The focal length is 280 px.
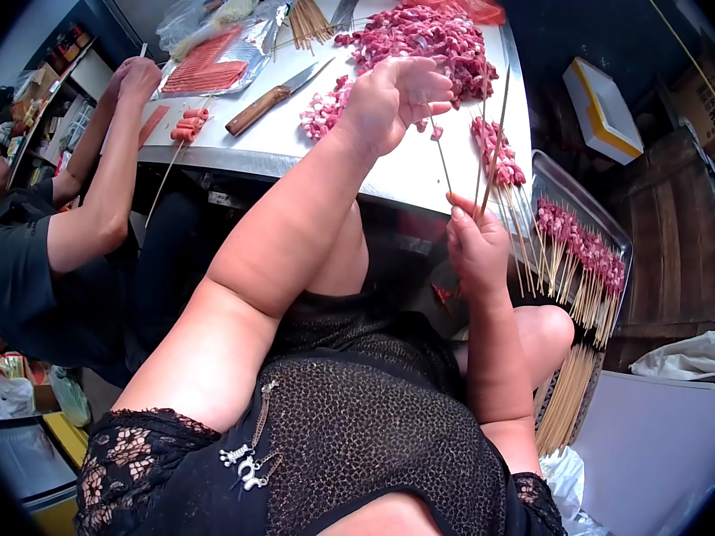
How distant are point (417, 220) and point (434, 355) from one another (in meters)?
0.449

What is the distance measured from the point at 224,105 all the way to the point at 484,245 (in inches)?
19.08

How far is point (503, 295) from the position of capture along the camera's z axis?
289mm

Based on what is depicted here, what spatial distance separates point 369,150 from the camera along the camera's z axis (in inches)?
9.71

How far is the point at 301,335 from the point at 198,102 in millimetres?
478

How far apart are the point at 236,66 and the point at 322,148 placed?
39.3cm

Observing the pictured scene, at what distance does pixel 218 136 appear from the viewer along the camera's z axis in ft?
1.255

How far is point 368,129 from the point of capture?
22.8 centimetres

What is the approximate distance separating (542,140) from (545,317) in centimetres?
75.9

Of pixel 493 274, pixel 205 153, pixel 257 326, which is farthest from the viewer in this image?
pixel 205 153

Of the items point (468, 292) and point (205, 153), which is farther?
point (205, 153)

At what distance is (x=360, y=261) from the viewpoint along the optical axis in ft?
1.186

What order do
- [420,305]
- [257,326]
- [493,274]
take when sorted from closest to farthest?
1. [257,326]
2. [493,274]
3. [420,305]

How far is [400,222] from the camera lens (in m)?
0.768

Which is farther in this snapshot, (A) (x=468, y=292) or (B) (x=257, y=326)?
(A) (x=468, y=292)

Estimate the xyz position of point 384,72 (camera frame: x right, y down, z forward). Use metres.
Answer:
(0.024, -0.182, 0.208)

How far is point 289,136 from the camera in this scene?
37.6 cm

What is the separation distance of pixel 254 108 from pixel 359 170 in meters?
0.259

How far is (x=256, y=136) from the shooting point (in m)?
0.380

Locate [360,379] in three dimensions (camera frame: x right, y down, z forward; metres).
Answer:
(0.003, 0.105, 0.244)

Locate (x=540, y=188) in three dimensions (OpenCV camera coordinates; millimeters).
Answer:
(495, -211, 602)

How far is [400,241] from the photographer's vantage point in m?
0.701

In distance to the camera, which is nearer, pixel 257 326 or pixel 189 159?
pixel 257 326
